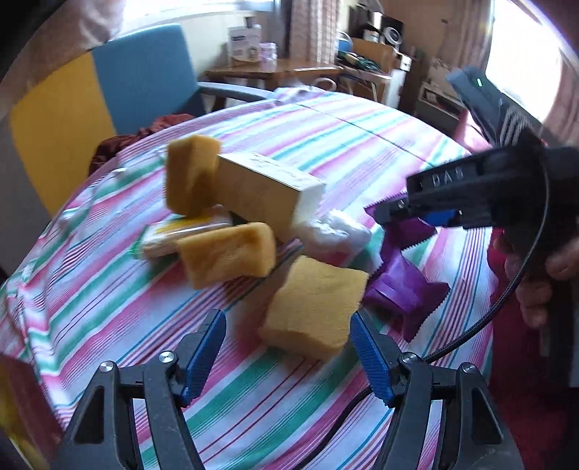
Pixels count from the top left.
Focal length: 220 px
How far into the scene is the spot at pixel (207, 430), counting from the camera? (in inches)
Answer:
4 inches.
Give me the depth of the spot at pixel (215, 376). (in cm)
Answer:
14 centimetres.
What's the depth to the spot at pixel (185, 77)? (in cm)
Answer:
59 centimetres.
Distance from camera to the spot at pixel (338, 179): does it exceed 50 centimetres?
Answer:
No.
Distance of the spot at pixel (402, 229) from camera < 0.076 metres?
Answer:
No.
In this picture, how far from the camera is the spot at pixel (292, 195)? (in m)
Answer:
0.17 metres.
